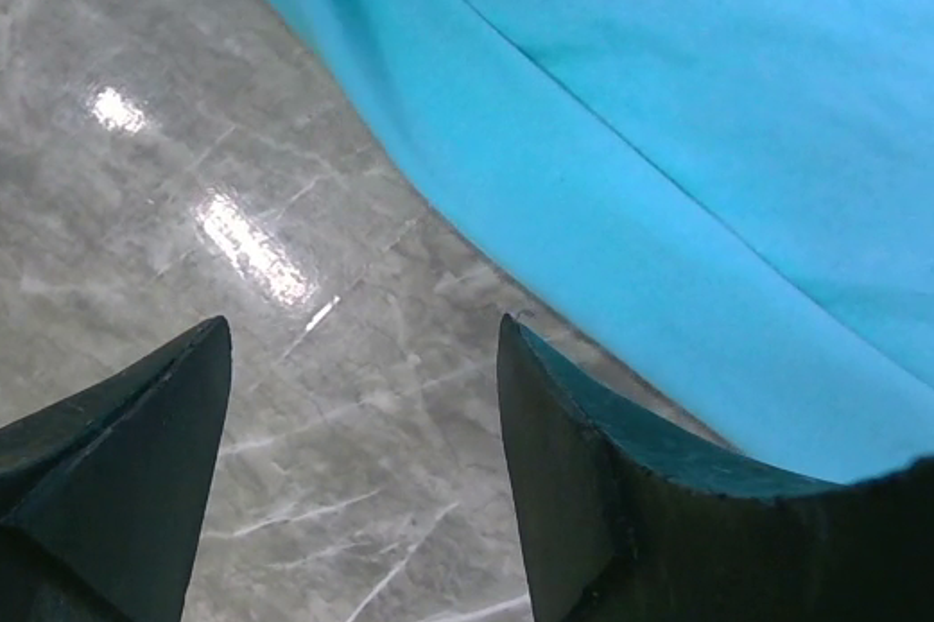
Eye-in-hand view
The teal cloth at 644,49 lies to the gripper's right.
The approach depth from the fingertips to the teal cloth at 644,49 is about 0.109 m.
